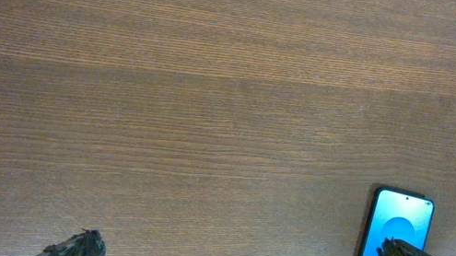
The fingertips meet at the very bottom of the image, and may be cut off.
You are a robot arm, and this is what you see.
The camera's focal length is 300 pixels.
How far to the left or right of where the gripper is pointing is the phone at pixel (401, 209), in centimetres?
right: 17.8cm

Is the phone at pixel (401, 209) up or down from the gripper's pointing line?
down

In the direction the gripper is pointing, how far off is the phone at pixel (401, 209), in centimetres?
roughly 20.7cm

